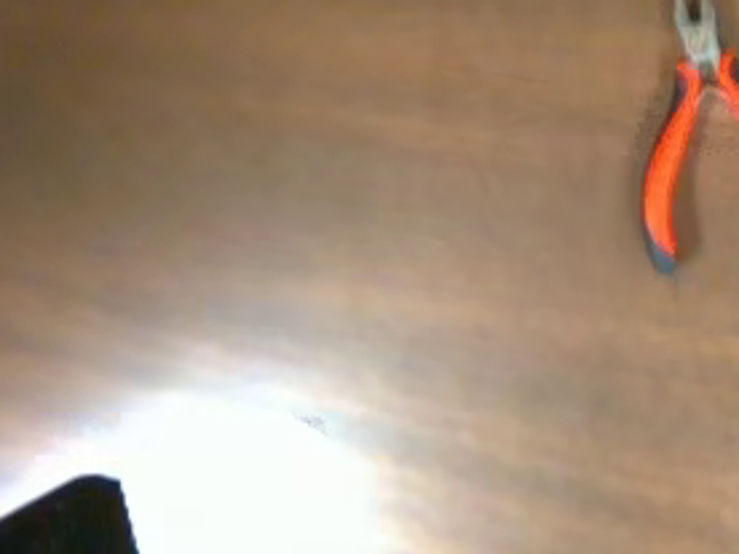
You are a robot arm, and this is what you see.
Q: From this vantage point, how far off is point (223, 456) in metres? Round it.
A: 0.43
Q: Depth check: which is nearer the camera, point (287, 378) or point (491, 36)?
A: point (491, 36)
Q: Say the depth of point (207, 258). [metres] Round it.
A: 0.42
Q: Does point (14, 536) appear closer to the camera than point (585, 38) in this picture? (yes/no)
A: Yes.
